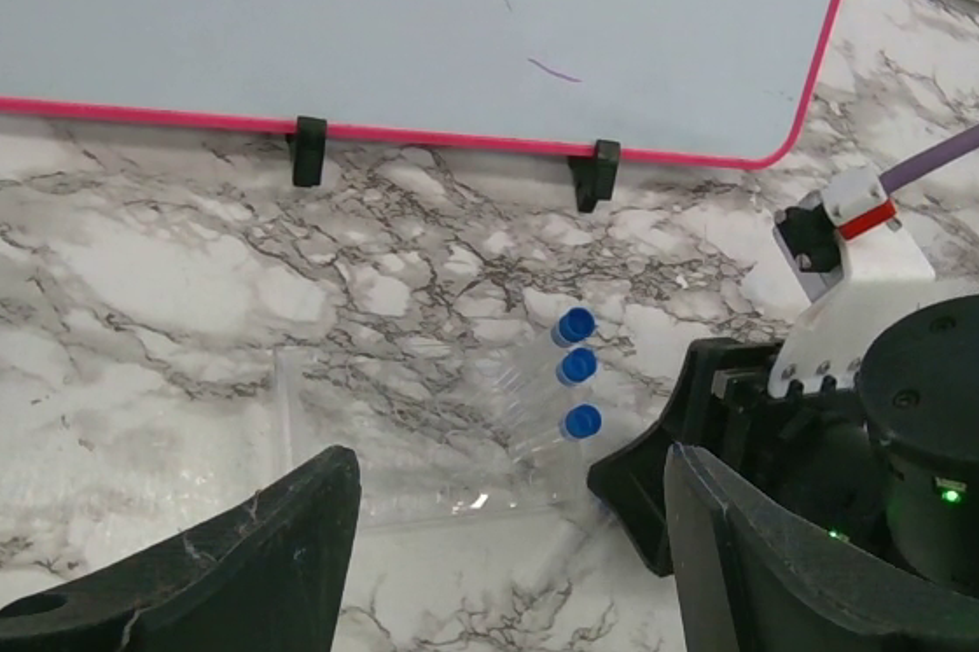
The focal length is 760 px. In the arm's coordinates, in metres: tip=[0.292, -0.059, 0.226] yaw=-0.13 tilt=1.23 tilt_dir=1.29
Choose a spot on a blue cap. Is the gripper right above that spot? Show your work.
Blue cap: pixel (579, 366)
Spot straight below the gripper: (354, 554)
Offset right in the image: about 0.071 m
Offset up in the image: about 0.069 m
Image right, in the arm's axes = (cos(yaw), sin(yaw)) = (cos(-0.13), sin(-0.13)) = (0.992, -0.130)
Image up, in the arm's axes = (-sin(yaw), cos(yaw)) = (0.130, 0.992)
Move = offset right * image right + offset up * image up = 0.071 * (0.992, -0.130) + 0.069 * (0.130, 0.992) = (0.079, 0.059) m
Goal = tip + move = (0.292, -0.059) + (0.079, 0.059) = (0.371, 0.000) m
Length of the move = sqrt(0.079^2 + 0.059^2) = 0.099 m
Lined up (within 0.02 m)? 0.099 >= 0.02, so no
